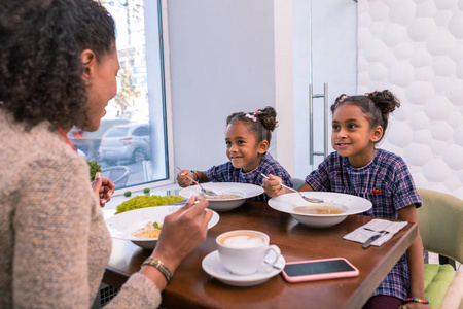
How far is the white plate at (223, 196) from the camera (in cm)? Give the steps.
Endpoints: (179, 194), (263, 194)
Actual span ~ 36.7 cm
Span in pixels = 263 - 179 = 84 px
Focal length ~ 340 px
Depth = focal length * actual span / span in pixels = 340 * 36.7 / 84 = 148.5 cm
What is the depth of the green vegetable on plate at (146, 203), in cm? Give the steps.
Endpoints: (116, 208), (182, 197)
Actual span ~ 27.6 cm
Span in pixels = sqrt((182 - 116)**2 + (208 - 197)**2) = 67 px
Depth = focal length * actual span / span in pixels = 340 * 27.6 / 67 = 140.1 cm
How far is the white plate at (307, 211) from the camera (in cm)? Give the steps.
Endpoints: (268, 205), (372, 205)
Actual span ~ 37.2 cm
Span in pixels = 372 - 268 = 104 px
Depth = focal length * actual span / span in pixels = 340 * 37.2 / 104 = 121.6 cm
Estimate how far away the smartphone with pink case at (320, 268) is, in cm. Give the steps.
Endpoints: (281, 273), (355, 266)
Actual span ~ 16.9 cm
Span in pixels = sqrt((355 - 281)**2 + (273 - 266)**2) = 74 px
Depth = focal length * actual span / span in pixels = 340 * 16.9 / 74 = 77.6 cm
